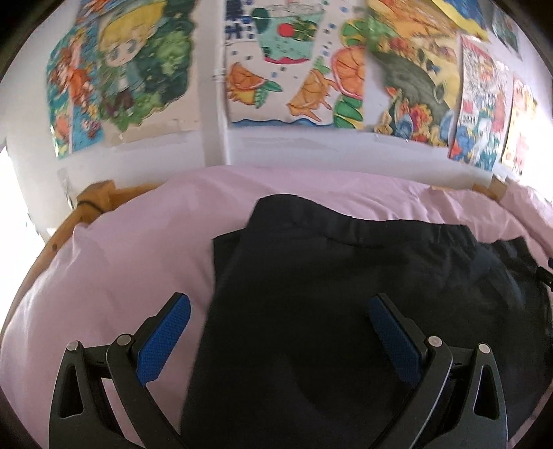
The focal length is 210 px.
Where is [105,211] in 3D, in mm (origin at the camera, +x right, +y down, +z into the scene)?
(-388, -45, 359)

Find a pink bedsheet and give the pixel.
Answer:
(131, 249)

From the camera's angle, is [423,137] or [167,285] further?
[423,137]

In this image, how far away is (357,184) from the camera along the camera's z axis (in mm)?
338

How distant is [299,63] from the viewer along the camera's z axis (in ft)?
0.924

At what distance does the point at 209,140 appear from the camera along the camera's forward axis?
1.206 ft

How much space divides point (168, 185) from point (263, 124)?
0.204 metres

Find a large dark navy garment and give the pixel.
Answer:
[346, 283]

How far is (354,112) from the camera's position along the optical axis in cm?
34.4

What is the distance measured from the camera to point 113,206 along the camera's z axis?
14.67 inches

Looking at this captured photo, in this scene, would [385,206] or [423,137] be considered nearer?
[385,206]

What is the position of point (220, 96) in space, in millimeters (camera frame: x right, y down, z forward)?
(-103, -242, 313)

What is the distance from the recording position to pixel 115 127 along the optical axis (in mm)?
311

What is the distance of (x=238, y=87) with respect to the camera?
0.302 metres

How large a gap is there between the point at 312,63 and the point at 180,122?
0.269m

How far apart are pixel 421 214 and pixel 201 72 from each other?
46.8 cm

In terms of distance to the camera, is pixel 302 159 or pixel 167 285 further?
pixel 302 159

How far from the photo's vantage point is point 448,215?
0.317 m

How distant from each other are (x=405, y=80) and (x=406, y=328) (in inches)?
17.97
